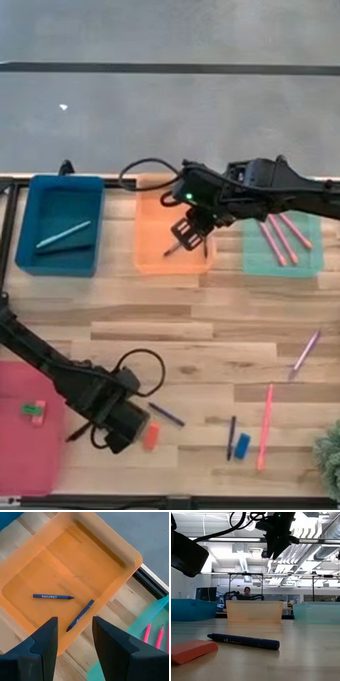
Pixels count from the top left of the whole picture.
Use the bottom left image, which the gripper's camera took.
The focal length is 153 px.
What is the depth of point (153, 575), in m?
0.349
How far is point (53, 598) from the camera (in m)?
0.333
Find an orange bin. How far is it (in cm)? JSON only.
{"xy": [49, 573], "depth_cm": 34.3}
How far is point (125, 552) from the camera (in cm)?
31.8
